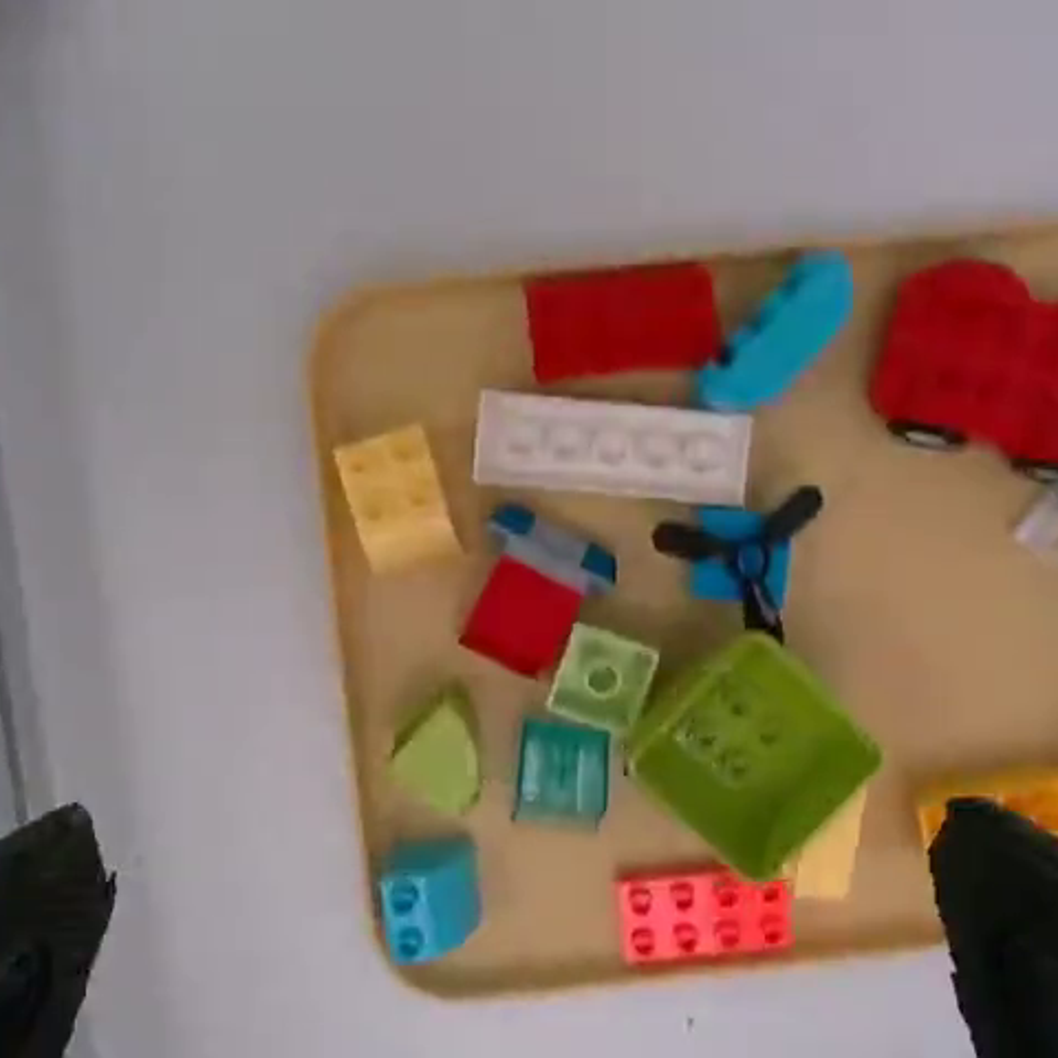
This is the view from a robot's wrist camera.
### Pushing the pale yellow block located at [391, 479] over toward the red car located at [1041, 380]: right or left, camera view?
right

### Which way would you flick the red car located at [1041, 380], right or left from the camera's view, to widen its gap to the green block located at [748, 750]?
right

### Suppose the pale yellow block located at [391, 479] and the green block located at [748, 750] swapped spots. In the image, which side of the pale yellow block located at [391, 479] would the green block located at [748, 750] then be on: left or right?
left

